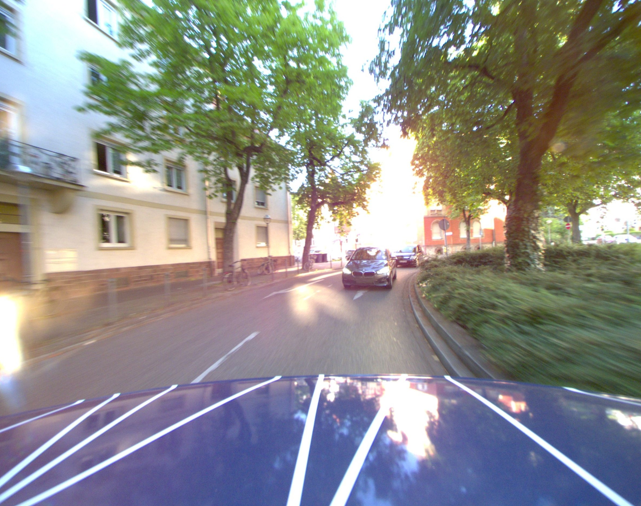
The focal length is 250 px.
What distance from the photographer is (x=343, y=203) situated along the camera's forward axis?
64.2 ft

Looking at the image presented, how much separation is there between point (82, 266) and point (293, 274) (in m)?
9.73

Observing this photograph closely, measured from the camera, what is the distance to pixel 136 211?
11224 mm

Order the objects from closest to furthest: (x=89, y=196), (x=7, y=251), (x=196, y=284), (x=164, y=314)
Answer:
(x=164, y=314) < (x=7, y=251) < (x=89, y=196) < (x=196, y=284)

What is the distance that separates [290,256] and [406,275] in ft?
35.2

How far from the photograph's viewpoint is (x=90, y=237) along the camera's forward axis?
375 inches

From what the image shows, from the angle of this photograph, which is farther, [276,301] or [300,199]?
[300,199]

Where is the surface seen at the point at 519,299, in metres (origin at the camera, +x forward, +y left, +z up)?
(3.63, -2.97, -0.70)

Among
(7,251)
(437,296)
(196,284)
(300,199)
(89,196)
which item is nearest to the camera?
(437,296)

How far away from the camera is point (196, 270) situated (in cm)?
1391

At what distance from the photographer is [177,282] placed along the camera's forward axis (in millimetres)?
12827

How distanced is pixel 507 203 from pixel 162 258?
50.5 feet

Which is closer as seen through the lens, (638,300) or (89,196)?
(638,300)

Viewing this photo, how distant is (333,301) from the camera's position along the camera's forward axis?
7.66 metres

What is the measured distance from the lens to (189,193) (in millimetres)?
13838

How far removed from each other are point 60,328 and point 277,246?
14.8 meters

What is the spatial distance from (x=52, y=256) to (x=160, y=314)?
17.2 ft

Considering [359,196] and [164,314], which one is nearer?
[164,314]

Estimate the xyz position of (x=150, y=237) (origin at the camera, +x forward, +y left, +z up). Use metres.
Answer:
(11.74, 8.11, 0.71)

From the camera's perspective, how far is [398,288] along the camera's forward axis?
967 cm

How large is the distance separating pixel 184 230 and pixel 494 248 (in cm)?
1529

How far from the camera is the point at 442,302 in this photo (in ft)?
15.8

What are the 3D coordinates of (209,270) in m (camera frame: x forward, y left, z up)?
(14.76, 6.64, -1.06)
